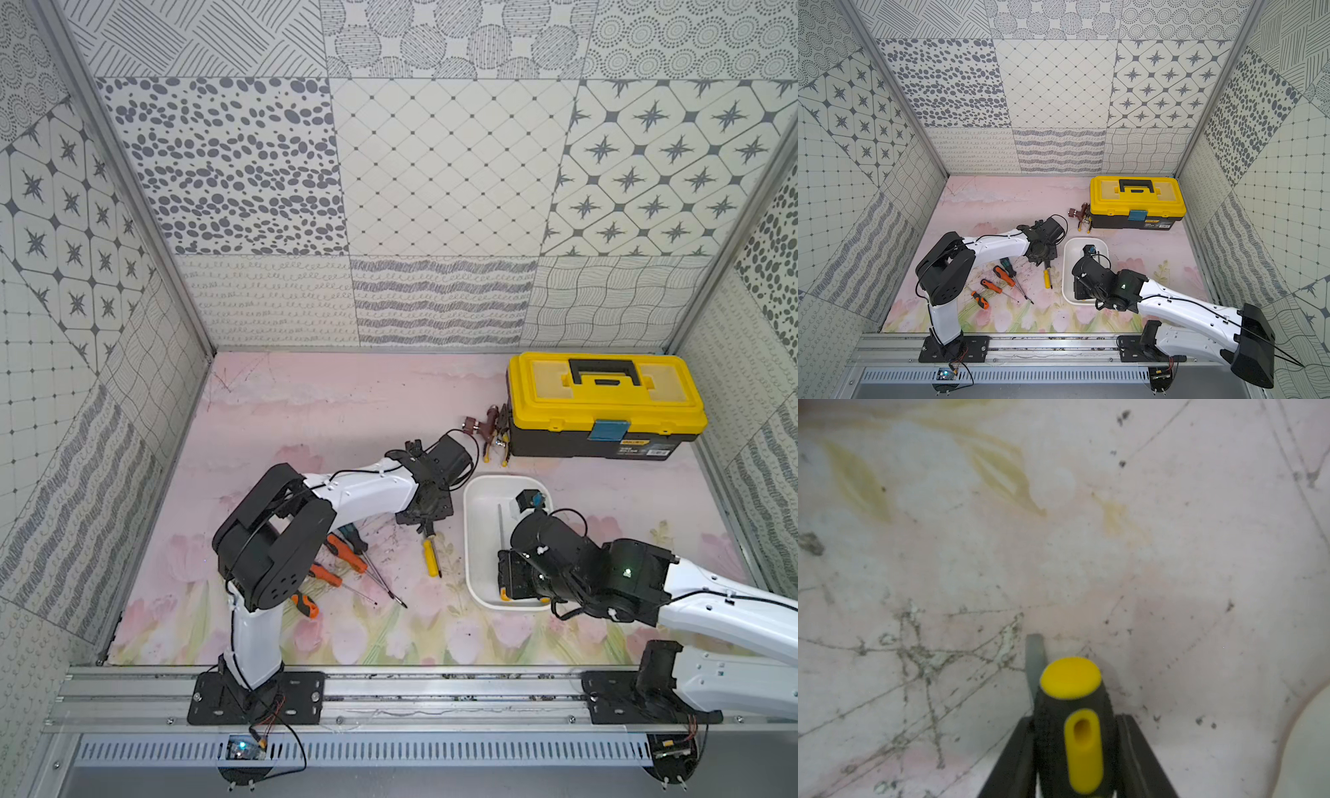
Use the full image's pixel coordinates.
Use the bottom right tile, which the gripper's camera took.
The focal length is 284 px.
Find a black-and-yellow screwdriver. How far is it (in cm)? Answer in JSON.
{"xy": [1071, 688], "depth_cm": 8.0}
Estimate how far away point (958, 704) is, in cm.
9.9
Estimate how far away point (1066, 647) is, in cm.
10.1
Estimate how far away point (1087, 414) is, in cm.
9.1
